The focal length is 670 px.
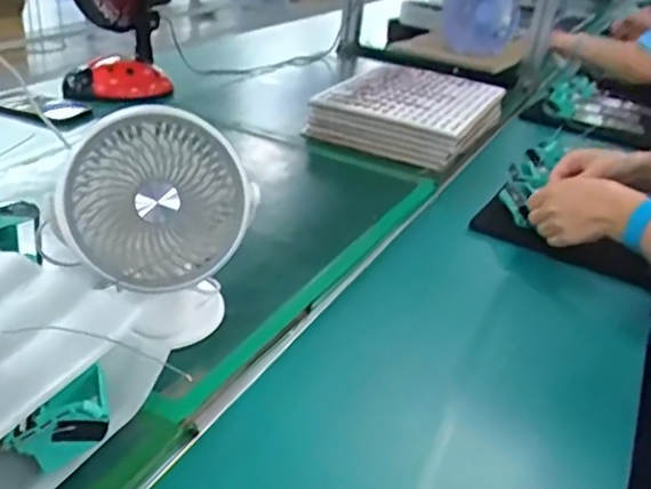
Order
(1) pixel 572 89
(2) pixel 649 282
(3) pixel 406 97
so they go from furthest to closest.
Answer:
1. (1) pixel 572 89
2. (3) pixel 406 97
3. (2) pixel 649 282

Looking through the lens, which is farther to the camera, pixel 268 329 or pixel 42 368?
pixel 268 329

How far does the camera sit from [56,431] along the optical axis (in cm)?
41.6

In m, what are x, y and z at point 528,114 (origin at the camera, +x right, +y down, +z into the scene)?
(0.428, -0.274, 1.411)

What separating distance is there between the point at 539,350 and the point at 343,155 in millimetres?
399

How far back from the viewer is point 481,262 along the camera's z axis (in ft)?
2.788

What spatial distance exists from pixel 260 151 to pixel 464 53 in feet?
2.330

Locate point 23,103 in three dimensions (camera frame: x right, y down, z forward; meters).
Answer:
(-0.556, -0.260, 1.228)

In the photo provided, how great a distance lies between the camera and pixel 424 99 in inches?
43.19

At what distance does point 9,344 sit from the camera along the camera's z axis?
42.4cm

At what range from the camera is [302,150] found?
1.062m

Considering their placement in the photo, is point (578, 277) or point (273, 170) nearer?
point (578, 277)

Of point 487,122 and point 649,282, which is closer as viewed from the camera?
point 649,282

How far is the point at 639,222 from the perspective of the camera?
0.781 meters

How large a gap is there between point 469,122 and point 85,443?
0.792m

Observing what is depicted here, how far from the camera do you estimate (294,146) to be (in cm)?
106.5

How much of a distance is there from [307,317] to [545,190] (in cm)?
36.6

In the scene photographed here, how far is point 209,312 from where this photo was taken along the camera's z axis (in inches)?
23.74

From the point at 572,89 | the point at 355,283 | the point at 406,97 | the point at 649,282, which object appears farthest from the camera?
the point at 572,89

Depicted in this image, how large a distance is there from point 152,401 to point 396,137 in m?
0.620

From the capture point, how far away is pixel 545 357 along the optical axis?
88.6 centimetres

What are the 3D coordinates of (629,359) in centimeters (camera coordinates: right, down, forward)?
(35.8, 13.5, 78.5)

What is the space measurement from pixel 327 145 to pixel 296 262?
0.334 meters
